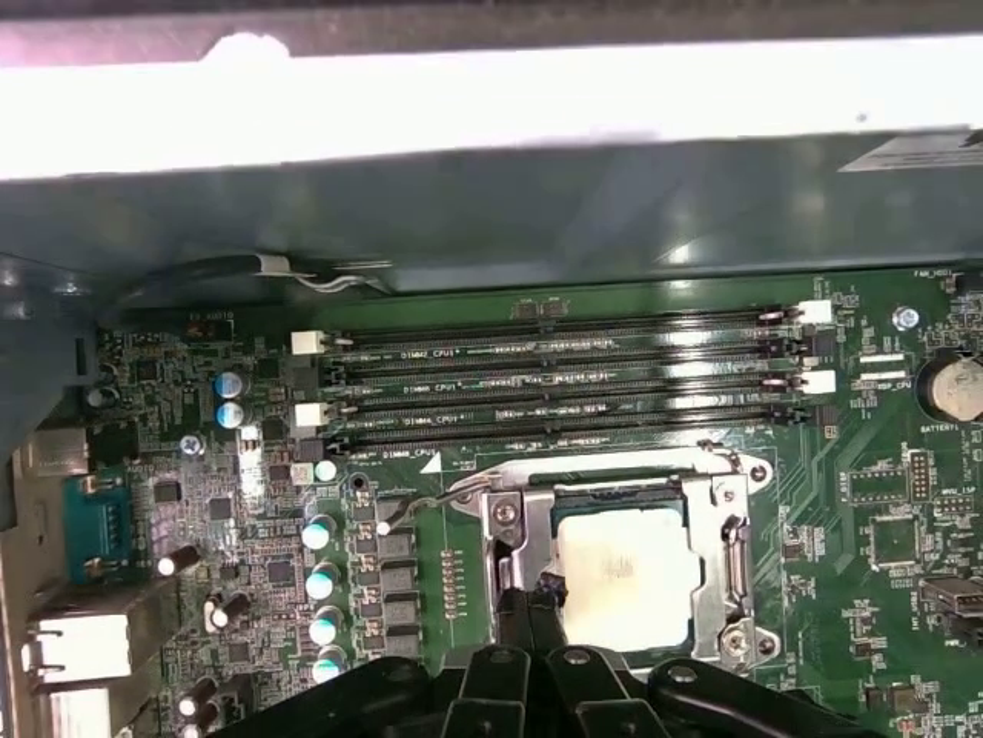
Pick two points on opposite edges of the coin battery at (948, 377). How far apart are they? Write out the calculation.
Real span ≈ 2.3 cm
Endpoints: (948, 349), (948, 422)
Span in pixels = 422 − 349 = 73 px
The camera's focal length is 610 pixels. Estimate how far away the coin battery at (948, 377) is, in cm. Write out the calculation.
Depth = focal length × real span ÷ span in pixels = 610 × 2.3 ÷ 73 = 19.2 cm
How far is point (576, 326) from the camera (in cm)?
19.1
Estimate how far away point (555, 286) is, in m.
0.186
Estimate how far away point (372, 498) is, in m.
0.190
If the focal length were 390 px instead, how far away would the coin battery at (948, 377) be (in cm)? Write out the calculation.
Depth = focal length × real span ÷ span in pixels = 390 × 2.3 ÷ 73 = 12.3 cm
